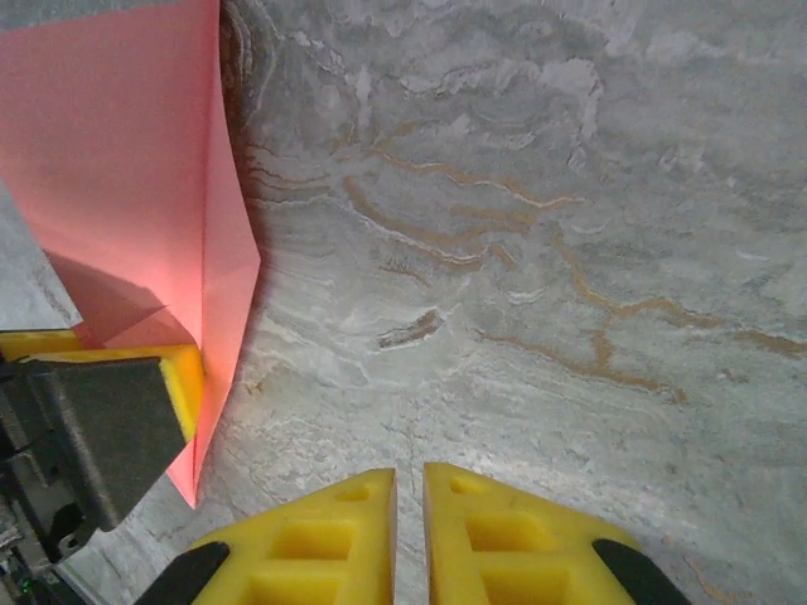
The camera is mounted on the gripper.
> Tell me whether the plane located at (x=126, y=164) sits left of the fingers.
Yes
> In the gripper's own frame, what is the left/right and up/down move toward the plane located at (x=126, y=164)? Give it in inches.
4.0 inches to the left; 1.7 inches up
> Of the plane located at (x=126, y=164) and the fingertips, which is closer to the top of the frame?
The plane located at (x=126, y=164)
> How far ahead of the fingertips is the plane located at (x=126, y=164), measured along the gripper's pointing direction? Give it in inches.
4.4 inches
